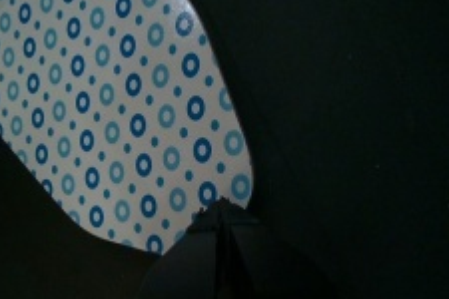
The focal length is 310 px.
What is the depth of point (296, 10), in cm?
14.2
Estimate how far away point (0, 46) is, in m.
0.192
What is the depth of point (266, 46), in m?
0.146
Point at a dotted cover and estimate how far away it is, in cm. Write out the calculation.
Pixel: (88, 60)
Endpoints: (17, 155), (193, 8)
Size in the image = √((193 - 17)² + (155 - 8)²) = 229 px
Real size ≈ 12.3 cm
Depth = focal length × real size / size in the image = 310 × 12.3 / 229 = 16.7 cm
